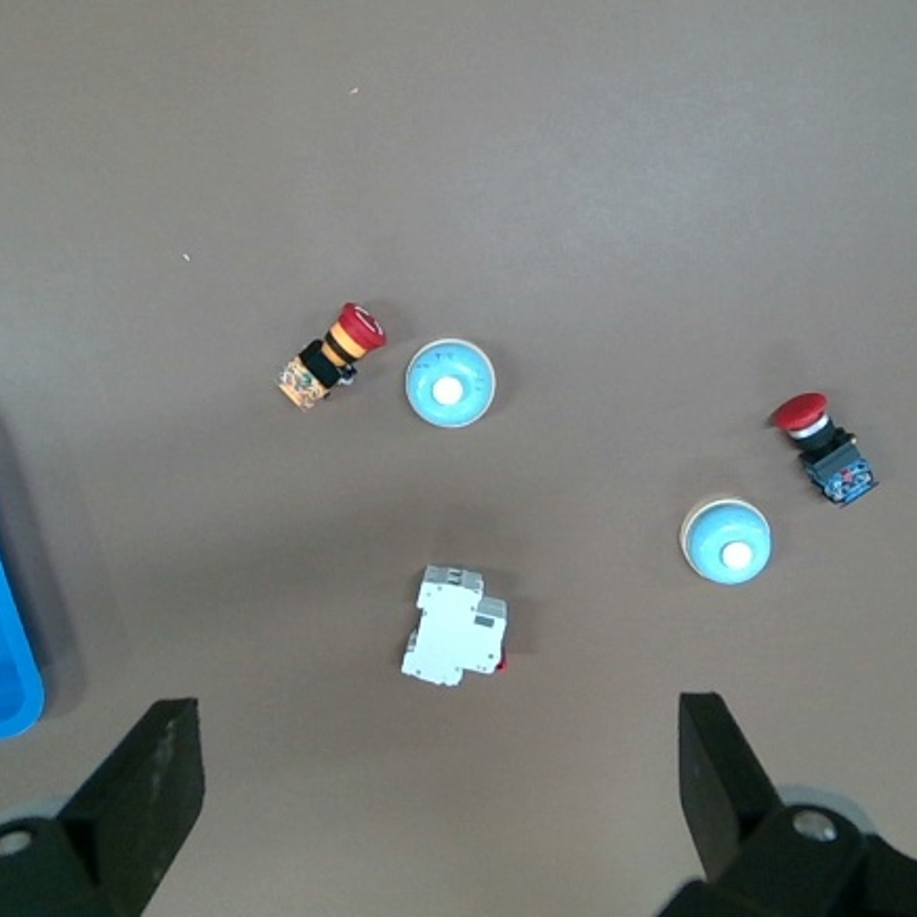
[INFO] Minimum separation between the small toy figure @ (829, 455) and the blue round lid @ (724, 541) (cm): 4.4 cm
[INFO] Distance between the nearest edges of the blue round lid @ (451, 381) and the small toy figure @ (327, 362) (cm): 2.3 cm
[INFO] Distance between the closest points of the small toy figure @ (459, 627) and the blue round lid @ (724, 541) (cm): 13.4 cm
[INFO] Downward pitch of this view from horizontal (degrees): 77°
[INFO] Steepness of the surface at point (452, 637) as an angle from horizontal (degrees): 1°
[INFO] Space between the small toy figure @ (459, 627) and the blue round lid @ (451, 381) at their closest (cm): 10.6 cm
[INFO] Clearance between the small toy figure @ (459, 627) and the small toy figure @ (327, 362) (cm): 14.4 cm
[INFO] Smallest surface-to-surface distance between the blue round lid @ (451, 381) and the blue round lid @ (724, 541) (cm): 16.9 cm
